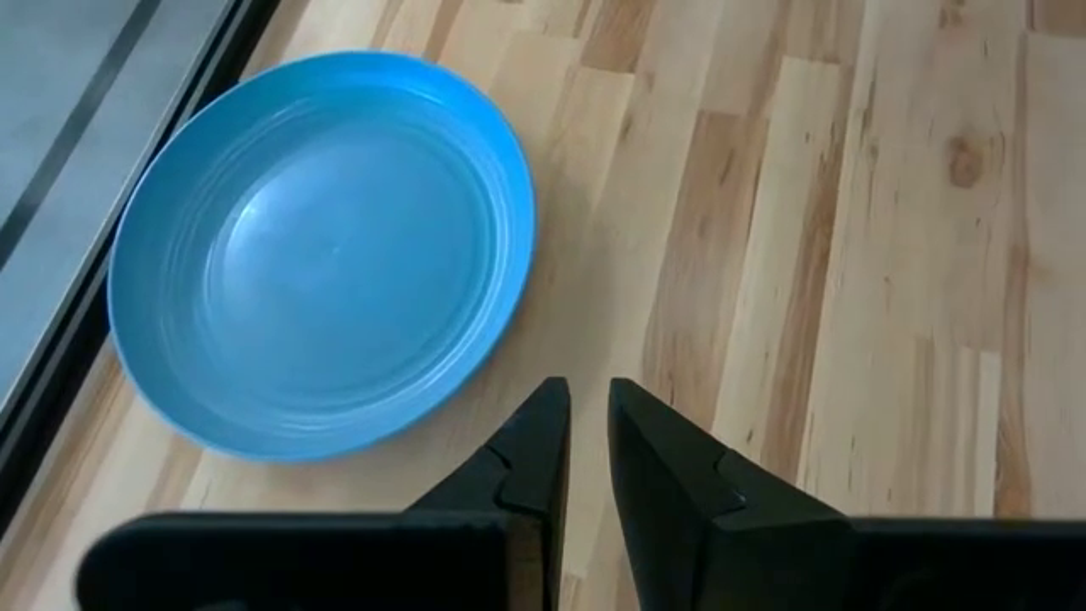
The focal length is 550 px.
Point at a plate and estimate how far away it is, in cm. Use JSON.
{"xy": [323, 260], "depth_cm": 33.1}
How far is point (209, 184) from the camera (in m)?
0.339
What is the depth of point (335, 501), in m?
0.290
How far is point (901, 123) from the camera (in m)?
0.321
